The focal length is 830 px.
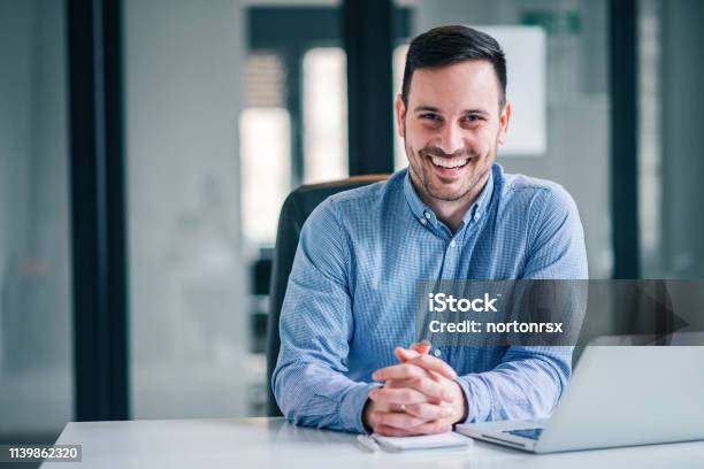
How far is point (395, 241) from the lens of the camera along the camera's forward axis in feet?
5.17

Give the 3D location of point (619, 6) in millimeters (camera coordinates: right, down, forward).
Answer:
(1035, -884, 3225)

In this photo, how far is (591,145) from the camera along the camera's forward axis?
322 cm

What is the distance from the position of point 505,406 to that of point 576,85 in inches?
84.8

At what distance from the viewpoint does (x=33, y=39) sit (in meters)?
2.99

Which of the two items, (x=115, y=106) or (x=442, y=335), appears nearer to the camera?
(x=442, y=335)

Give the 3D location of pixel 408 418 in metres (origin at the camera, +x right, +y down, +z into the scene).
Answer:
(0.08, 0.27, 1.22)

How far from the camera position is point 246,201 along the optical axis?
312 centimetres

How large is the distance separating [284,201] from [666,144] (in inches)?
82.9

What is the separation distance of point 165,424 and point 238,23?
2.06 m

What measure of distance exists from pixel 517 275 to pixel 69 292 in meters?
2.04

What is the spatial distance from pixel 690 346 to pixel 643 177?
2.28 meters

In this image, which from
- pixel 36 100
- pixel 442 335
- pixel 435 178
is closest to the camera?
pixel 442 335

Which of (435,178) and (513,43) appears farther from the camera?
(513,43)

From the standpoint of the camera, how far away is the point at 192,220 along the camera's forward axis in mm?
3102

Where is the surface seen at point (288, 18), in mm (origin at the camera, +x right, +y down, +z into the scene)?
(-237, -800, 3092)

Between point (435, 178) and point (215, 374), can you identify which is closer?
point (435, 178)

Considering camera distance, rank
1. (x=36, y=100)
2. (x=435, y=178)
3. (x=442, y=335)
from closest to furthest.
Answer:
(x=442, y=335)
(x=435, y=178)
(x=36, y=100)

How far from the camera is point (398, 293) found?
154 cm

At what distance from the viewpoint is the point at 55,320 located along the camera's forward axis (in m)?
3.03

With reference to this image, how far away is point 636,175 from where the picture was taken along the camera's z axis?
3250 mm

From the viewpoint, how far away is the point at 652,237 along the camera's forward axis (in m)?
3.30

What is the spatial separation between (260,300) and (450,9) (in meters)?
1.31
